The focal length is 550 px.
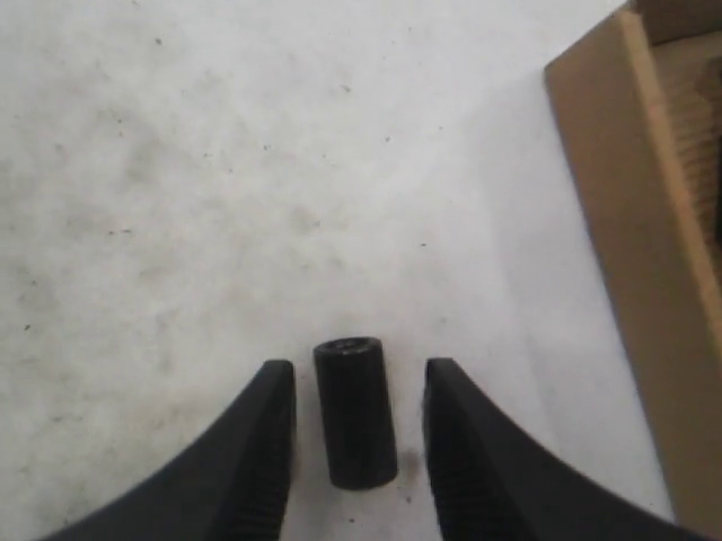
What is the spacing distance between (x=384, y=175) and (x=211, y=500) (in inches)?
3.99

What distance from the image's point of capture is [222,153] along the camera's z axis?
14.5 cm

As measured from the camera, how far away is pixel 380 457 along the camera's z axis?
0.13m

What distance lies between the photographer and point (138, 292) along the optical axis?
0.459 feet

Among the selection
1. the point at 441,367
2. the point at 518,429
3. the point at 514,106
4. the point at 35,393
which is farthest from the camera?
the point at 514,106

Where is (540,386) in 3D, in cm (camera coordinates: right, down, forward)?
(5.1, 4.0, 15.7)

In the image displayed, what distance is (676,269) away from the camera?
0.13 m

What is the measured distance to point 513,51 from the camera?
16.0 cm

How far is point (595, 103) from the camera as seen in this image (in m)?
0.14

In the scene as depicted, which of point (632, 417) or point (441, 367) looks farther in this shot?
point (632, 417)

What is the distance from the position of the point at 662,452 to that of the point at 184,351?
13.5cm

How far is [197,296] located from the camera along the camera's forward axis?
142 millimetres

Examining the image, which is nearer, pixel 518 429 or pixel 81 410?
pixel 518 429

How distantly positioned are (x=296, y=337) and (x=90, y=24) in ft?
0.31

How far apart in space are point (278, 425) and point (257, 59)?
0.10 metres

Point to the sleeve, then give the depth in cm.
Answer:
(355, 418), 13.2 cm

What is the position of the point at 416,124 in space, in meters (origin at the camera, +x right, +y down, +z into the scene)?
(0.015, -0.033, 0.155)

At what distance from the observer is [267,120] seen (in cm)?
14.8
